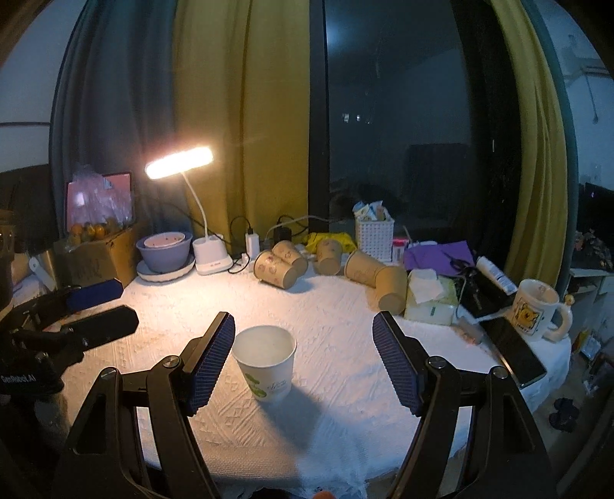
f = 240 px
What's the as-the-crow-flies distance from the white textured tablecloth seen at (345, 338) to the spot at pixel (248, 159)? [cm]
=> Around 48.9 centimeters.
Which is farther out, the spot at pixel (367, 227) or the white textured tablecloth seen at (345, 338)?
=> The spot at pixel (367, 227) is the more distant one.
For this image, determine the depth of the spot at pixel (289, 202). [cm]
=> 65.2 centimeters, roughly.
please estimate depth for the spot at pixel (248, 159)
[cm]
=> Roughly 57.8 centimeters.
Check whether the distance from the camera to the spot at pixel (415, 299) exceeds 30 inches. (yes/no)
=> no
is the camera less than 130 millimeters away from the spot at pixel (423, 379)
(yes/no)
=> yes
